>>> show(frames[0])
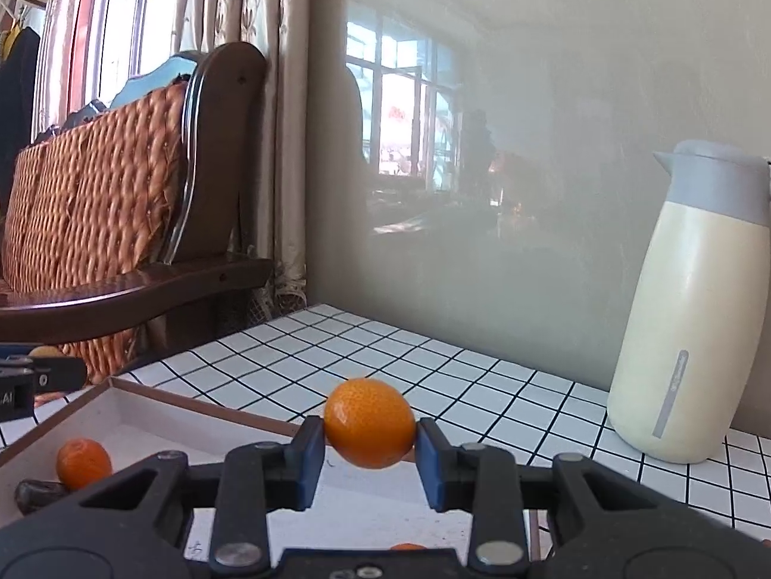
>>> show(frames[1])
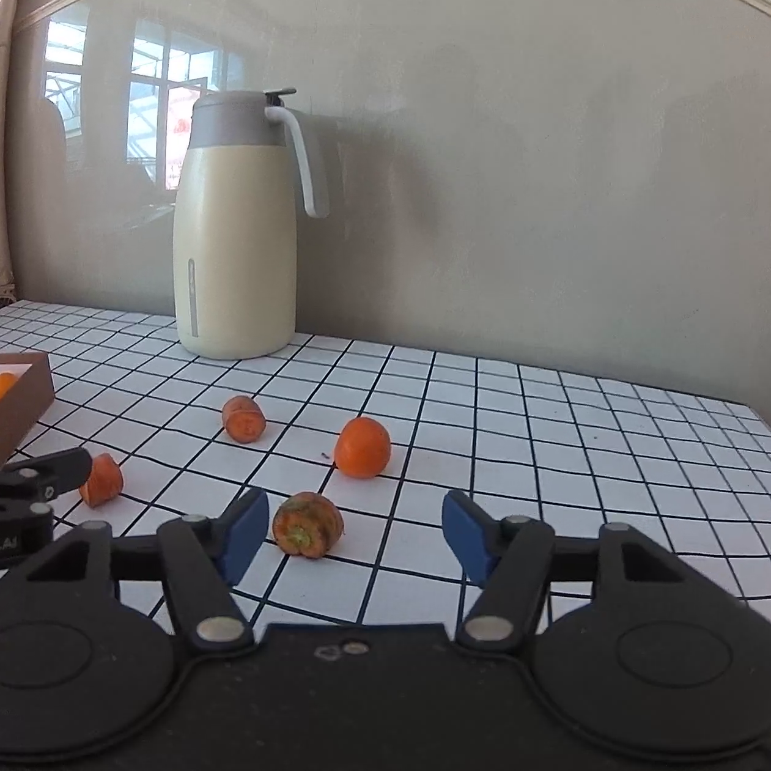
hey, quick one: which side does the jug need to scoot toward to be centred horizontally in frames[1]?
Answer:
right
